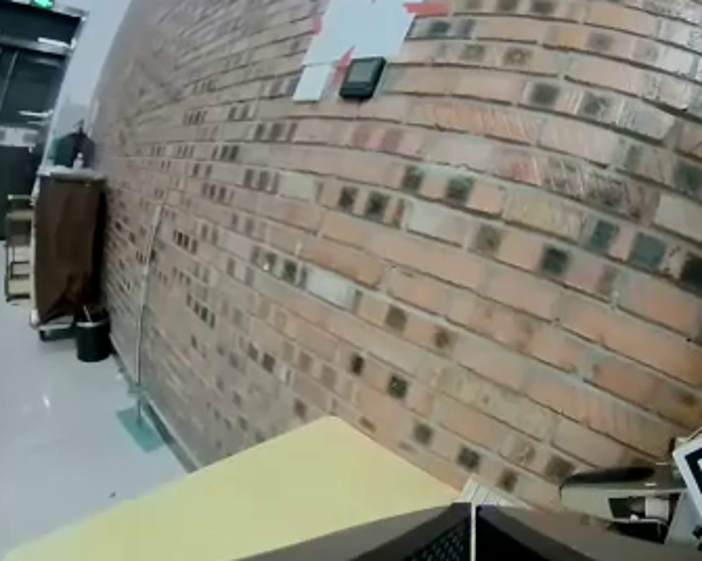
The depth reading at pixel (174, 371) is 125 centimetres.
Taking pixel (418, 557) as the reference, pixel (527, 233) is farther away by 36 centimetres.
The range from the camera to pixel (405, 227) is 56 centimetres.
